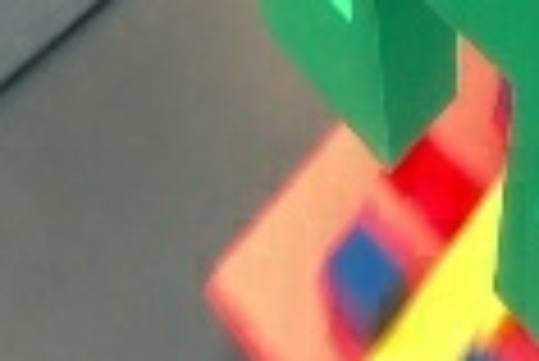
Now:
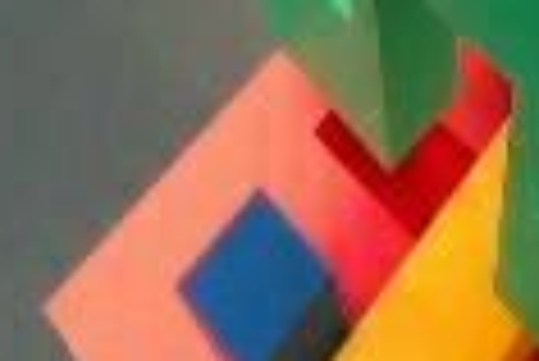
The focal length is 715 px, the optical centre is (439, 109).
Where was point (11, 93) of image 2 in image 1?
[144, 130]
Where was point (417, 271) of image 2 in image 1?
[450, 265]
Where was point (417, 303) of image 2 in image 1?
[451, 284]
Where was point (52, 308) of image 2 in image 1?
[212, 284]
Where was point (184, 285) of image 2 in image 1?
[321, 271]
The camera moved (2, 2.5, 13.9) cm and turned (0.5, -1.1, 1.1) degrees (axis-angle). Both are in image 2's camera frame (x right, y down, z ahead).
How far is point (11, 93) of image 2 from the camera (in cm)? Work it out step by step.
Match in image 1: (144, 130)
Lens distortion: small
With the camera's turn undone = (144, 130) rotated by (-0.5, 1.1, -1.1) degrees = (160, 142)
Shift in x = 160 - 11 = 149 px
Pixels from centre = 160 - 439 = -279 px
Depth = (focal length · move right - pixels from centre · move ahead) / shift = (715 · 2 - (-279) · 13.9) / 149 = (1430 - (-3878.1)) / 149 = 5308.1 / 149 = 35.6 cm
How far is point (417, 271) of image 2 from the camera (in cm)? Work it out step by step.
Match in image 1: (450, 265)
Lens distortion: small, but non-square pixels can throw off triangulation
Depth ≈ 21.2 cm
